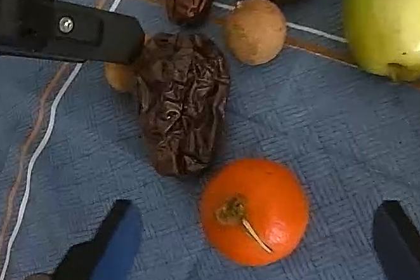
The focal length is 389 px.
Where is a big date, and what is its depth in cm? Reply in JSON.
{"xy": [183, 105], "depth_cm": 13.6}
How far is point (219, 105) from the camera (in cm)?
14.2
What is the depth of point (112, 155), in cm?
16.2
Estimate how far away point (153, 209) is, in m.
0.152
